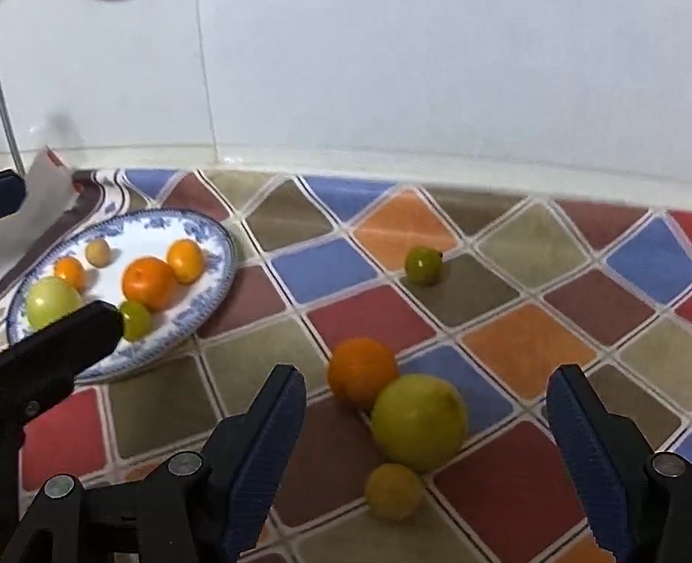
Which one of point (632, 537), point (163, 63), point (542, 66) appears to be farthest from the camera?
point (163, 63)

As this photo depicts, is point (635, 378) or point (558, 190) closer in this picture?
point (635, 378)

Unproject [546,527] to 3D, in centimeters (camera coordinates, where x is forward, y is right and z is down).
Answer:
(19.1, 9.2, 12.4)

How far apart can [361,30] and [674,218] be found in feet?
1.023

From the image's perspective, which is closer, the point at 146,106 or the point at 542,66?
the point at 542,66

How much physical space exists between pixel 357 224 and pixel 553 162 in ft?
0.590

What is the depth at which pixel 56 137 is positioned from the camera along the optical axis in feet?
1.627

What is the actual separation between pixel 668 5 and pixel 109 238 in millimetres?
538

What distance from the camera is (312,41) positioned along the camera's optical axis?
0.354 m

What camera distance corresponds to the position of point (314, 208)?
40.9 centimetres

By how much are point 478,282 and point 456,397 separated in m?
0.148

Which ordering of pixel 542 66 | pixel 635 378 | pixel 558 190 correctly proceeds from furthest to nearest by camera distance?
pixel 558 190
pixel 542 66
pixel 635 378

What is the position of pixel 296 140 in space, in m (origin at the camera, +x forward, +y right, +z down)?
(0.417, -0.049, -0.128)

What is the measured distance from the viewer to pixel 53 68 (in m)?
0.434

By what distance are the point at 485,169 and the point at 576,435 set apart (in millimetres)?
327

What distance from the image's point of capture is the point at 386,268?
366mm

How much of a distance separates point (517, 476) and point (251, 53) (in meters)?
0.383

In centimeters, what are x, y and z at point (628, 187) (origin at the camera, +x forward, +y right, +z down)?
(34.8, 24.5, -8.1)

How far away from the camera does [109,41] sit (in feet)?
1.303

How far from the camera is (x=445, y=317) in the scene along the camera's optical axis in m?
0.317

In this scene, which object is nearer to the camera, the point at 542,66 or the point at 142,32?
the point at 542,66

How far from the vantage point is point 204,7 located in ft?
1.165

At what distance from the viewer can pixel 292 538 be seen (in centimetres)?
20.3
